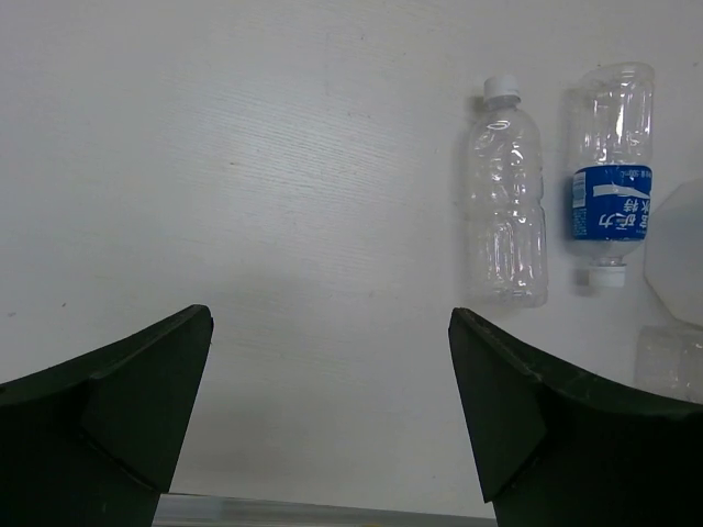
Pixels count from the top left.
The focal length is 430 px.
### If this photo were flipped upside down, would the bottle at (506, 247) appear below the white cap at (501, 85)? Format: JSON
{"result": "no"}

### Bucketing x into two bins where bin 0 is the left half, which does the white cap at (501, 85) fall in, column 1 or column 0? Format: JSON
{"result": "column 1"}

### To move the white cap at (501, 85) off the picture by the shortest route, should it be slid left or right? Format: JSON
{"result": "right"}

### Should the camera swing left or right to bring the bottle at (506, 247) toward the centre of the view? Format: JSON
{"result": "right"}

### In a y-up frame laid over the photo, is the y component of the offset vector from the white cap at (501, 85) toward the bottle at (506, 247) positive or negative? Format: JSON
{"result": "negative"}

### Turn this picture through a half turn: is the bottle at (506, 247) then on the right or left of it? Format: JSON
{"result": "left"}

